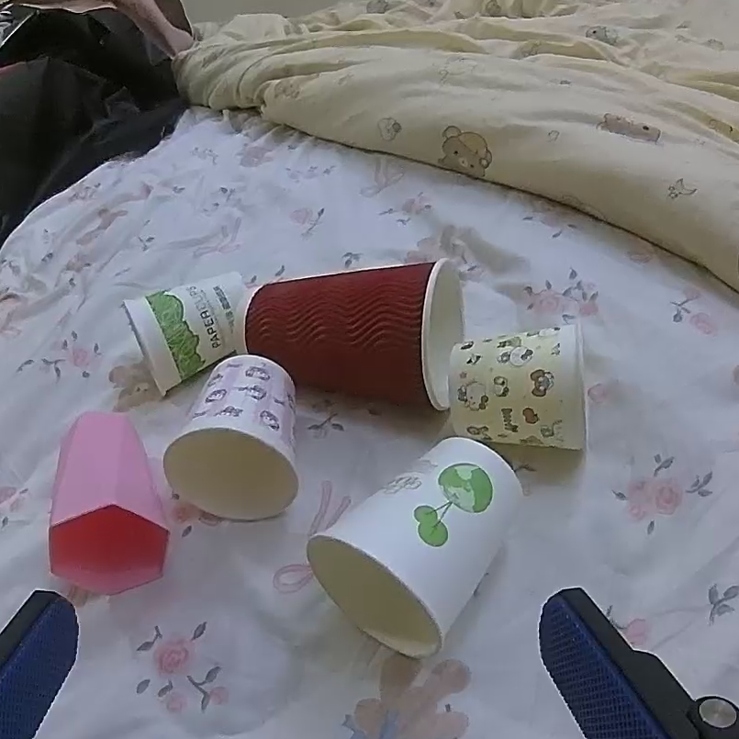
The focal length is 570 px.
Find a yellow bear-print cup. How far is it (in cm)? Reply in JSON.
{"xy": [516, 385], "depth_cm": 26.2}
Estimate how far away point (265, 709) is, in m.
0.237
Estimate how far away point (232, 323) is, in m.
0.375
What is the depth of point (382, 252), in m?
0.442
